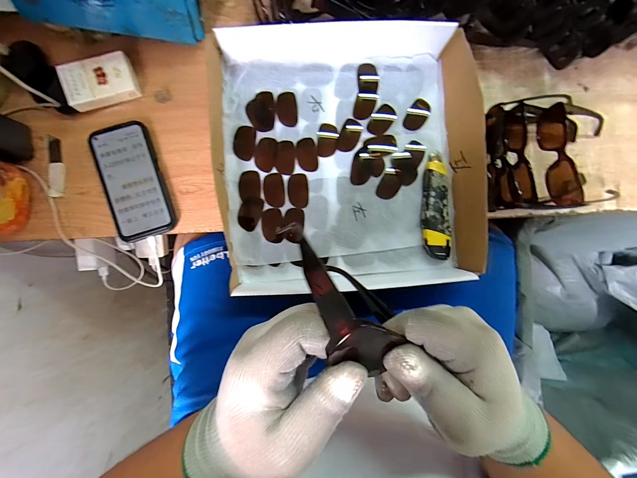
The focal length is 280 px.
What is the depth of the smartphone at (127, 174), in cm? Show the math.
Edges: (115, 125), (151, 236)
Actual size across the line of sight ≈ 17.0 cm
Size in pixels = √((151 − 115)² + (236 − 125)²) = 117 px
Distance = focal length × actual size ÷ size in pixels = 280 × 17.0 ÷ 117 = 40.7 cm
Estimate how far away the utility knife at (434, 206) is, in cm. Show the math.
Edges: (434, 153), (438, 260)
Actual size across the line of sight ≈ 15.7 cm
Size in pixels = √((438 − 434)² + (260 − 153)²) = 107 px
Distance = focal length × actual size ÷ size in pixels = 280 × 15.7 ÷ 107 = 41.1 cm
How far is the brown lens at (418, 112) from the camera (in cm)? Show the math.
Edges: (426, 101), (406, 129)
Actual size across the line of sight ≈ 5.2 cm
Size in pixels = √((426 − 406)² + (129 − 101)²) = 34 px
Distance = focal length × actual size ÷ size in pixels = 280 × 5.2 ÷ 34 = 42.8 cm
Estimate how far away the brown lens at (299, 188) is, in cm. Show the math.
Edges: (298, 173), (298, 208)
Actual size across the line of sight ≈ 5.1 cm
Size in pixels = 208 − 173 = 35 px
Distance = focal length × actual size ÷ size in pixels = 280 × 5.1 ÷ 35 = 40.8 cm
